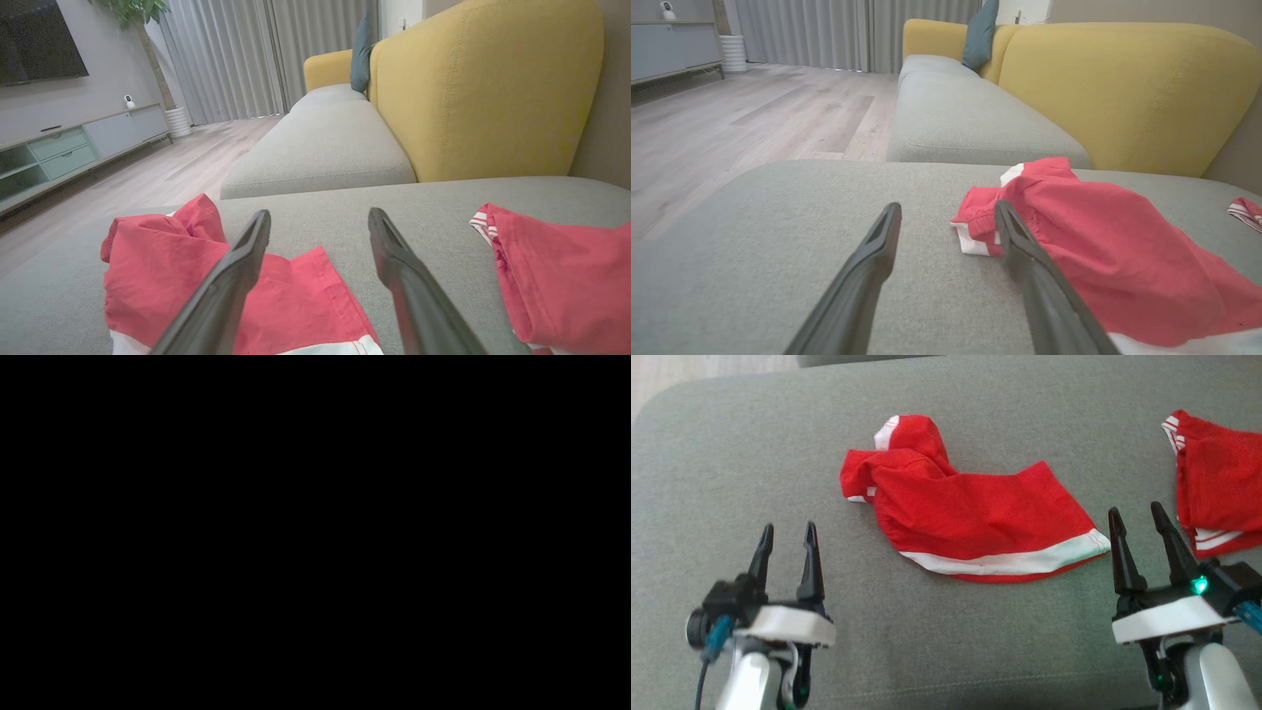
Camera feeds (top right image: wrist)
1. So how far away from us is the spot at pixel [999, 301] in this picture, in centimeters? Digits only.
20.6
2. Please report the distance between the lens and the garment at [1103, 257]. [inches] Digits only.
6.7
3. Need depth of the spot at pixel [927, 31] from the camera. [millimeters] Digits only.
2425
